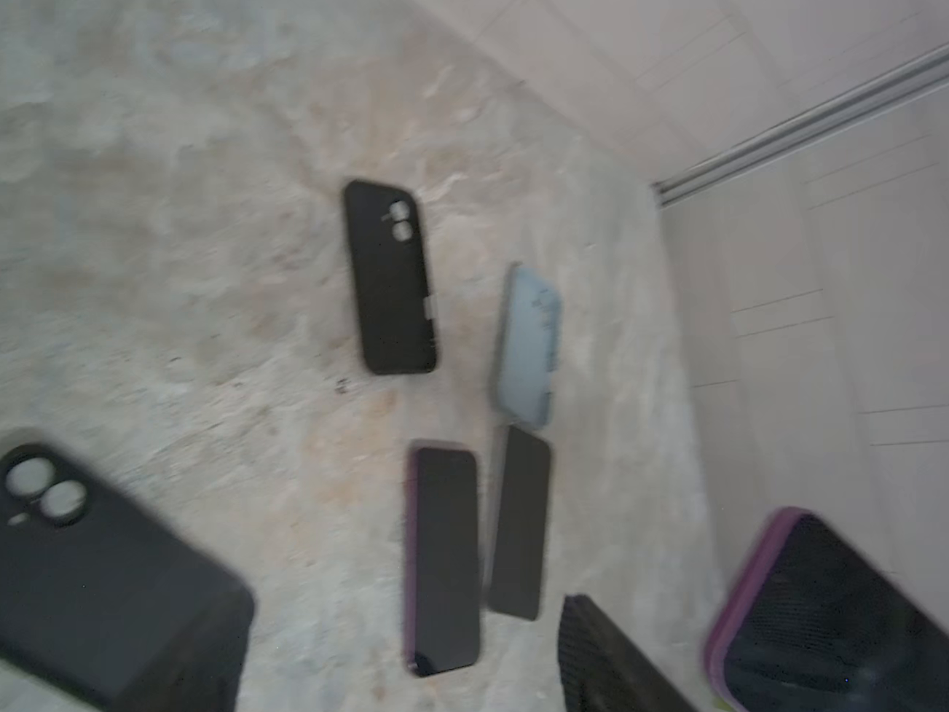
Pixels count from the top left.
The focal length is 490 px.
Would the gripper miss the phone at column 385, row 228 by more than 5 centimeters if it went straight ahead? Reply YES or NO.
Answer:
NO
Which way across the photo must the black case at column 74, row 599 be dragged so that it reaches the phone? Answer right or left.
Answer:
Right
In the image, is the phone down or up with respect to the black case at column 74, row 599?
Answer:
Up
Thinking about the phone, would the black case at column 74, row 599 need to go farther away from the camera or closer to the camera to end up in the same spot?
Answer:
Farther
